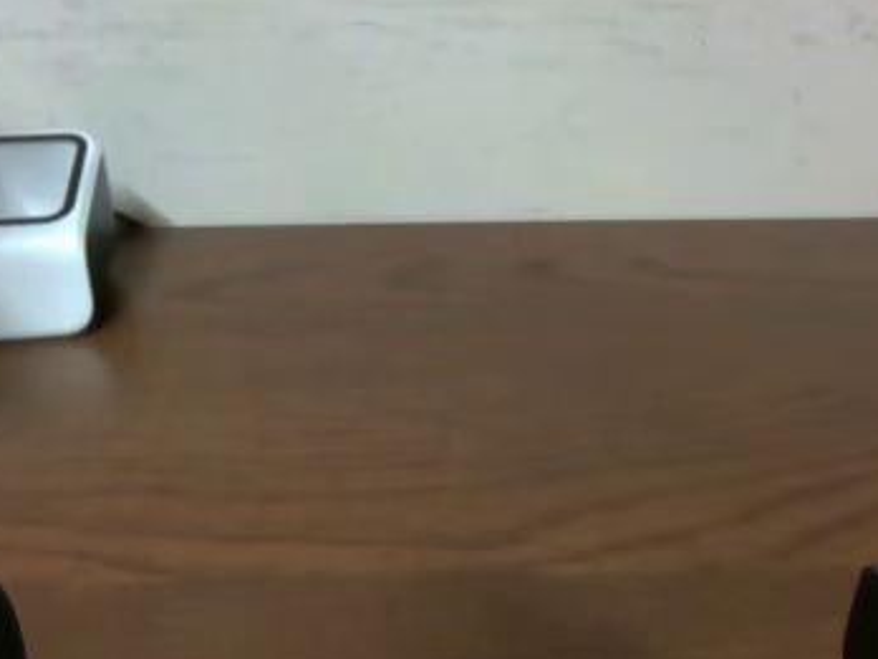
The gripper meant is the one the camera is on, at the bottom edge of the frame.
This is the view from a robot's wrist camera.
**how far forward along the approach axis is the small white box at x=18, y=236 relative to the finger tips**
360mm forward.

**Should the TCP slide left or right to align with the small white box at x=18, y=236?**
The small white box at x=18, y=236? left.

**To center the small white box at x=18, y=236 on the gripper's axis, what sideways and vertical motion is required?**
Move 222mm left and 55mm down.

